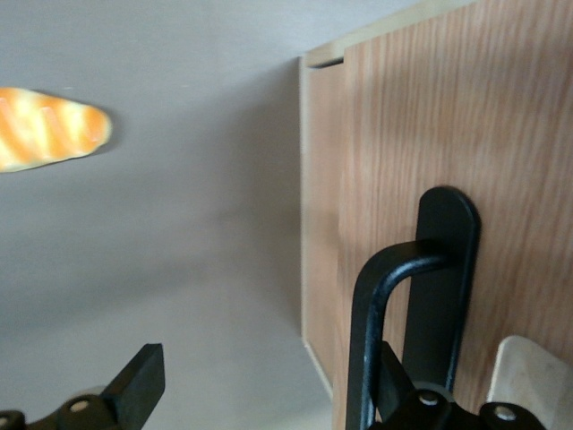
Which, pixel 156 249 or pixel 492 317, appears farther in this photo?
pixel 156 249

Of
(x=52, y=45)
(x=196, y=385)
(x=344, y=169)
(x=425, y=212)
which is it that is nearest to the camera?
(x=425, y=212)

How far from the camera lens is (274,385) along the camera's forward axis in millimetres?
457

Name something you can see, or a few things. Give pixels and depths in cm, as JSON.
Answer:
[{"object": "top drawer", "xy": [484, 126], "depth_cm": 12.7}]

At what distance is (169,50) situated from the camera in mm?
309

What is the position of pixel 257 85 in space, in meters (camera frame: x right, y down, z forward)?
(-0.031, -0.132, 0.339)

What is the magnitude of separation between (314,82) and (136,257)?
0.812 feet

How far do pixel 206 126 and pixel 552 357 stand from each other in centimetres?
31.1

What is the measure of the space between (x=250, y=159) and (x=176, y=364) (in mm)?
254

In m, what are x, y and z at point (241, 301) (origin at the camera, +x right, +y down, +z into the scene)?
(-0.056, 0.095, 0.405)

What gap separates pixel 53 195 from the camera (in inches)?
12.51

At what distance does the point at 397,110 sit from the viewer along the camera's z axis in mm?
175

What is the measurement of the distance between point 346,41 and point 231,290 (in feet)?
0.912

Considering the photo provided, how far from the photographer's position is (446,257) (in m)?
0.141

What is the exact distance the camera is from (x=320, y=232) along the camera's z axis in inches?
13.56

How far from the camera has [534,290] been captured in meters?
0.114

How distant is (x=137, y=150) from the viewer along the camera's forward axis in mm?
326

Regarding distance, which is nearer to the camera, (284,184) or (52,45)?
(52,45)
